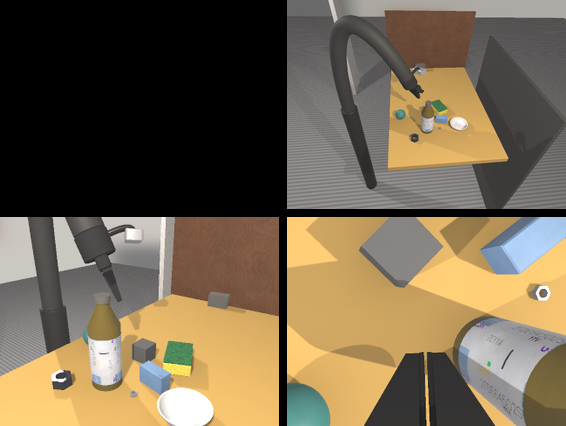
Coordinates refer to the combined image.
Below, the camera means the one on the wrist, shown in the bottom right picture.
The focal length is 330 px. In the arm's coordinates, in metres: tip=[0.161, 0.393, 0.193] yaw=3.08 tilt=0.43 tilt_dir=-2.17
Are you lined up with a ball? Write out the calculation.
Ball: at (289, 407)
Spot straight below the gripper: (383, 316)
Gap right in the picture ≈ -0.068 m
Gap up in the picture ≈ -0.048 m
Picture right, in the arm's axes = (cos(yaw), sin(yaw)) = (cos(3.08), sin(3.08)) = (-0.998, 0.062)
Picture up, in the arm's axes = (-sin(yaw), cos(yaw)) = (-0.062, -0.998)
Move = gap right * picture right + gap up * picture up = -0.068 * (-0.998, 0.062) + (-0.048) * (-0.062, -0.998) = (0.071, 0.044) m
Goal = tip + move = (0.161, 0.393) + (0.071, 0.044) = (0.232, 0.437) m
Length of the move = sqrt(0.071^2 + 0.044^2) = 0.084 m
Lined up (within 0.02 m)? 0.084 >= 0.02, so no
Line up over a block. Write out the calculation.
Block: at (401, 247)
Spot straight below the gripper: (383, 316)
Gap right in the picture ≈ 0.011 m
Gap up in the picture ≈ 0.054 m
Picture right, in the arm's axes = (cos(yaw), sin(yaw)) = (cos(3.08), sin(3.08)) = (-0.998, 0.062)
Picture up, in the arm's axes = (-sin(yaw), cos(yaw)) = (-0.062, -0.998)
Move = gap right * picture right + gap up * picture up = 0.011 * (-0.998, 0.062) + 0.054 * (-0.062, -0.998) = (-0.014, -0.053) m
Goal = tip + move = (0.161, 0.393) + (-0.014, -0.053) = (0.147, 0.340) m
Length of the move = sqrt((-0.014)^2 + (-0.053)^2) = 0.055 m
Lined up before moving (within 0.02 m)? 0.055 >= 0.02, so no
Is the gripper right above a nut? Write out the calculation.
Nut: at (545, 294)
Spot straight below the gripper: (383, 316)
Gap right in the picture ≈ 0.147 m
Gap up in the picture ≈ 0.012 m
Picture right, in the arm's axes = (cos(yaw), sin(yaw)) = (cos(3.08), sin(3.08)) = (-0.998, 0.062)
Picture up, in the arm's axes = (-sin(yaw), cos(yaw)) = (-0.062, -0.998)
Move = gap right * picture right + gap up * picture up = 0.147 * (-0.998, 0.062) + 0.012 * (-0.062, -0.998) = (-0.147, -0.003) m
Goal = tip + move = (0.161, 0.393) + (-0.147, -0.003) = (0.014, 0.390) m
Length of the move = sqrt((-0.147)^2 + (-0.003)^2) = 0.147 m
Lined up (within 0.02 m)? 0.147 >= 0.02, so no
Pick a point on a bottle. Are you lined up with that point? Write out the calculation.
Bottle: at (550, 375)
Spot straight below the gripper: (383, 316)
Gap right in the picture ≈ 0.066 m
Gap up in the picture ≈ -0.017 m
Picture right, in the arm's axes = (cos(yaw), sin(yaw)) = (cos(3.08), sin(3.08)) = (-0.998, 0.062)
Picture up, in the arm's axes = (-sin(yaw), cos(yaw)) = (-0.062, -0.998)
Move = gap right * picture right + gap up * picture up = 0.066 * (-0.998, 0.062) + (-0.017) * (-0.062, -0.998) = (-0.065, 0.021) m
Goal = tip + move = (0.161, 0.393) + (-0.065, 0.021) = (0.096, 0.414) m
Length of the move = sqrt((-0.065)^2 + 0.021^2) = 0.068 m
Lined up (within 0.02 m)? 0.068 >= 0.02, so no
